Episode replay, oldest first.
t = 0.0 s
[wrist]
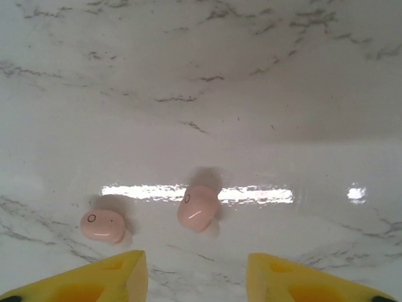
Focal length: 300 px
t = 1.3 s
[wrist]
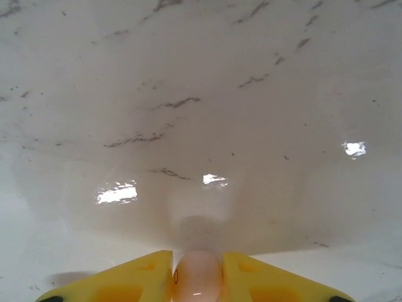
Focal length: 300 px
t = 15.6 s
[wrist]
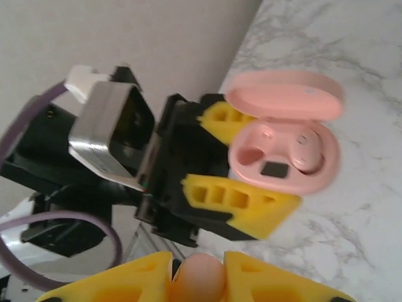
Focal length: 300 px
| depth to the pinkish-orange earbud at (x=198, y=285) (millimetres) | 82 |
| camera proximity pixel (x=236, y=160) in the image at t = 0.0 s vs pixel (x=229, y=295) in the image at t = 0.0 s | pixel (x=236, y=160) in the image at t = 0.0 s |
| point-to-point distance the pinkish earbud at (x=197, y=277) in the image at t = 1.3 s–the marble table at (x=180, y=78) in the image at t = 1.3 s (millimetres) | 56 |
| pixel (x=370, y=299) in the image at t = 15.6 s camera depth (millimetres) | 382 |
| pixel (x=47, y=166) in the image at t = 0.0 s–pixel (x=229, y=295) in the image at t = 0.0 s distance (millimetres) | 117 |
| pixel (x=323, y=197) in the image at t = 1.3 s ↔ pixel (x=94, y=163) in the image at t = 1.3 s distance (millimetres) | 66 |
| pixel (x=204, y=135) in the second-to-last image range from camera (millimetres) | 79 |
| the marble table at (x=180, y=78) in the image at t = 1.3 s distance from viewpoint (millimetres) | 72 |
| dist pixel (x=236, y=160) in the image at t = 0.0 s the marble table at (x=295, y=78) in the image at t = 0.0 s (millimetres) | 41 |
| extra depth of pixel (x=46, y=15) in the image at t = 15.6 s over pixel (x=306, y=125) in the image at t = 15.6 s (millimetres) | 432 |
